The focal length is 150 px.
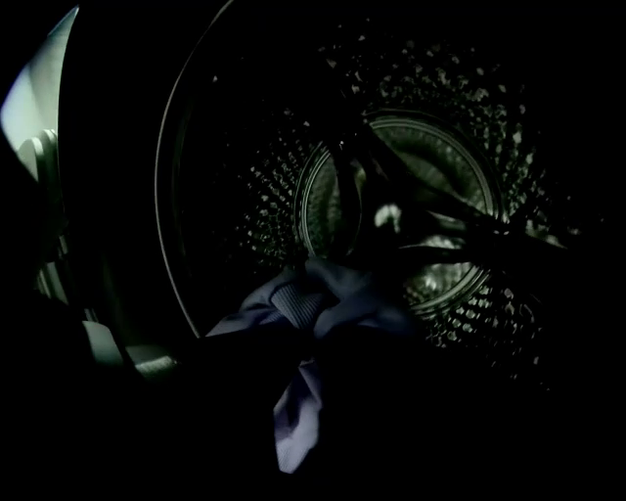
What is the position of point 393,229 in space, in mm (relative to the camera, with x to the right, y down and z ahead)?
(202, -48, 334)

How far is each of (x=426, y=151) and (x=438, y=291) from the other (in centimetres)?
32.5

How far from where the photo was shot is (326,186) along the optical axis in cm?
39.7

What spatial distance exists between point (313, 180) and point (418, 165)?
27.2 centimetres

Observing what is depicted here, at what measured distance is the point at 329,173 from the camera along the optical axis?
1.257 ft

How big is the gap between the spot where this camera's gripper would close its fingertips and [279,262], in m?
0.294

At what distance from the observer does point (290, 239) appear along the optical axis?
0.430 metres

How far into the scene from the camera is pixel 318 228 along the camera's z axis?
43.8 cm

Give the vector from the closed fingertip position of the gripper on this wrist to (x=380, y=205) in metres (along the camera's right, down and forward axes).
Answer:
(0.178, -0.160, 0.236)

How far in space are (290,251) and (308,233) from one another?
0.082 meters

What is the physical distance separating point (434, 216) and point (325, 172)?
0.981 ft

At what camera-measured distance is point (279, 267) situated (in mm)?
387

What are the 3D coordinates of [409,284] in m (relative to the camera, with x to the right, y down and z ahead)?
(0.245, 0.089, 0.326)

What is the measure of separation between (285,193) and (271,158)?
0.353 ft

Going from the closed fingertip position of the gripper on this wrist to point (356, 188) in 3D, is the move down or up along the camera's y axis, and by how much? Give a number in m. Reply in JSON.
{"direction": "up", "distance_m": 0.193}

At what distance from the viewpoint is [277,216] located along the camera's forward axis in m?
0.381

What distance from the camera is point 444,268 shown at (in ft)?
0.903

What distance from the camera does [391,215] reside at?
1.090ft

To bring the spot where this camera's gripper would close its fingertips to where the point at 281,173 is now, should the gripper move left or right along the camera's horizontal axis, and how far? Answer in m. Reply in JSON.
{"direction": "left", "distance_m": 0.066}

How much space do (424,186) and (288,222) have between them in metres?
0.355

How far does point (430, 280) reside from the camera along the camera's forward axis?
0.297 m

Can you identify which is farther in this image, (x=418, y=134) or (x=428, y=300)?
(x=428, y=300)

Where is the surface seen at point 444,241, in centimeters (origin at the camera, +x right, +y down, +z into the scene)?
(29.4, -1.7, 26.1)
